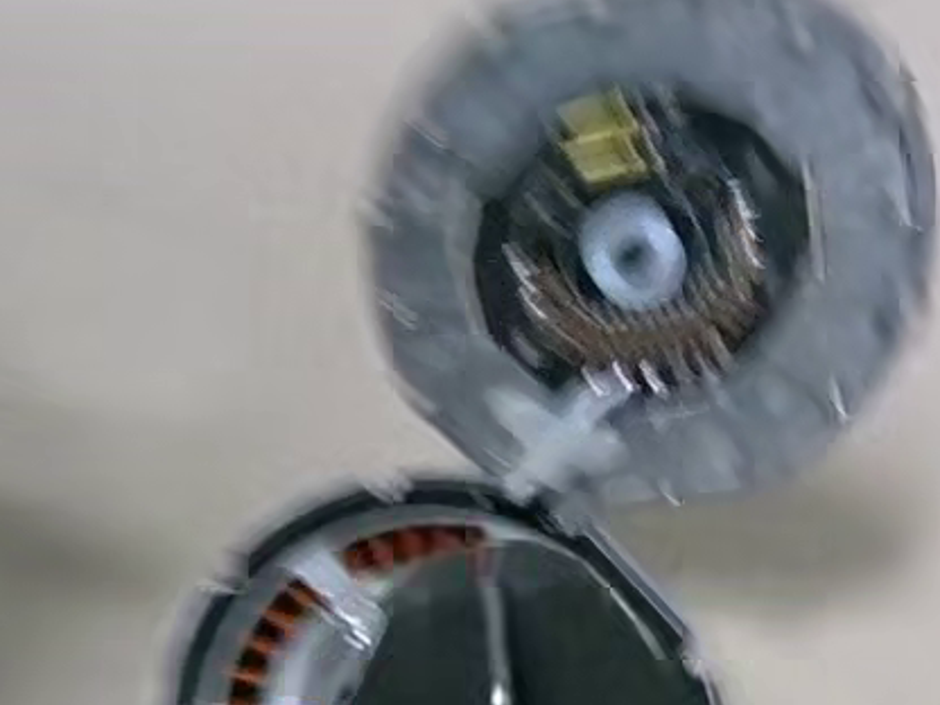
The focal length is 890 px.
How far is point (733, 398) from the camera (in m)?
0.14
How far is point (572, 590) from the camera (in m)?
0.08
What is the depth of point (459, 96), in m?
0.13
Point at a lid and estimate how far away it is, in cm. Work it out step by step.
Location: (651, 213)
Edges: (373, 280), (934, 186)
Apparent size = sqrt((934 - 373)^2 + (280 - 186)^2) = 569 px
Real size ≈ 7.9 cm
Depth = focal length * real size / apparent size = 890 * 7.9 / 569 = 12.4 cm
